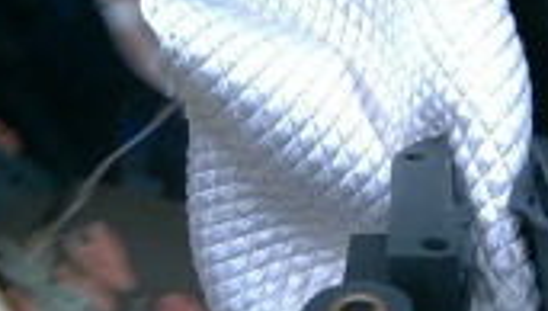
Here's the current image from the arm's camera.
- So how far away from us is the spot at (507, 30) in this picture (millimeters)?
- 99 millimeters.
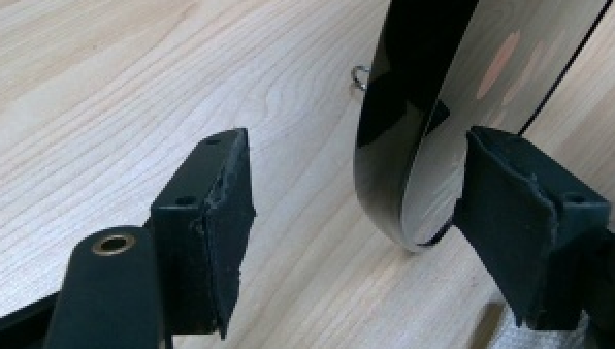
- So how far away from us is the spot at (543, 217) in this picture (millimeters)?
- 75 millimeters.
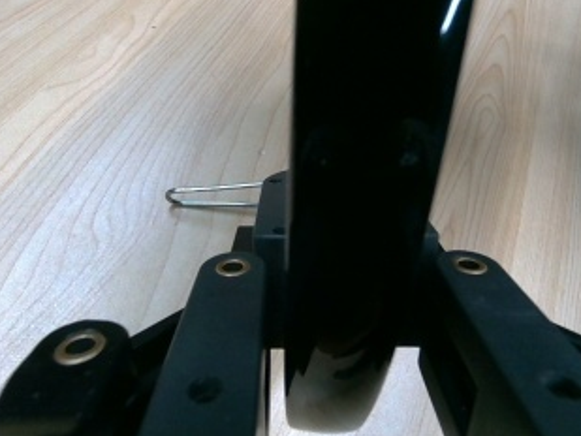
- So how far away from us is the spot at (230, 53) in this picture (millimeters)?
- 260 millimeters.
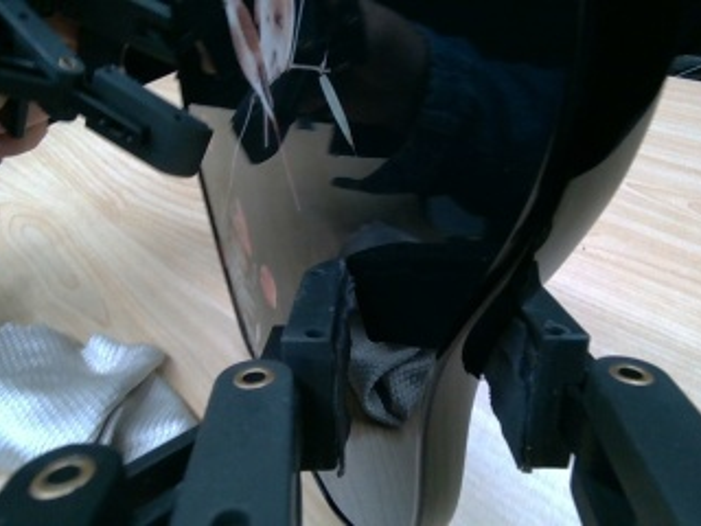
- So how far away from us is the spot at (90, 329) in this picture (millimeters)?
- 279 millimeters.
